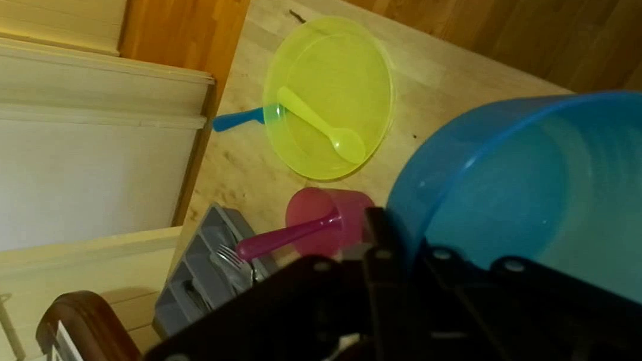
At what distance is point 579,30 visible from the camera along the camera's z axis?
1.17 m

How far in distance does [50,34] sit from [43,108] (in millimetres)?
1307

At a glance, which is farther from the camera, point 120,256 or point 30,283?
point 120,256

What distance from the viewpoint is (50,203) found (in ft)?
6.26

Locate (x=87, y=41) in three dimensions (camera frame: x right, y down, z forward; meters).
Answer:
(-1.581, -0.940, 2.928)

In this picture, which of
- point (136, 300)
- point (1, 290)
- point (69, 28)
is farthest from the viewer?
point (69, 28)

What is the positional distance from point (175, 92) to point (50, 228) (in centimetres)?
88.4

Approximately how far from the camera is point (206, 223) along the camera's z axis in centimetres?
65.0

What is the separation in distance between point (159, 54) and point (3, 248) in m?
1.51

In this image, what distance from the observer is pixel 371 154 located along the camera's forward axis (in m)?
0.49

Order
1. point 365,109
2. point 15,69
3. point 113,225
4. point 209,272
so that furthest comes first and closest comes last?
point 113,225 → point 15,69 → point 209,272 → point 365,109

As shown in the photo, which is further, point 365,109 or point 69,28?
point 69,28

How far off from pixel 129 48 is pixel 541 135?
3362 mm

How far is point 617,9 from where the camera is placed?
111.8 centimetres

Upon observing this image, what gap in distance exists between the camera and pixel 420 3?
1.44 meters

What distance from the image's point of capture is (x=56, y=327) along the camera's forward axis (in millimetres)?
721

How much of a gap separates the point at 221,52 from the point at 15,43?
0.98 m

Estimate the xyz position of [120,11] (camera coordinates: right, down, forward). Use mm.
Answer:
(-1395, -1175, 3016)

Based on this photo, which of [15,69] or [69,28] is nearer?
[15,69]

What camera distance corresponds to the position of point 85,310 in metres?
0.67

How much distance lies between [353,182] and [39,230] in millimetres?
1938

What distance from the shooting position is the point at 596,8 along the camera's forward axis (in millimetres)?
1145

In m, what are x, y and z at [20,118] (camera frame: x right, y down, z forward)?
(-1.175, -0.242, 1.674)
